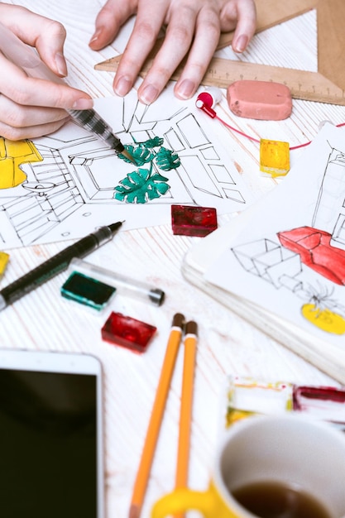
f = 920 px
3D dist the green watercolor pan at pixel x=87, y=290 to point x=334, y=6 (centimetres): 34.1
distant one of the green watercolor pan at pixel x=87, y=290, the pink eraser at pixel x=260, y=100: pink eraser
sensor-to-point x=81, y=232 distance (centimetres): 46.6
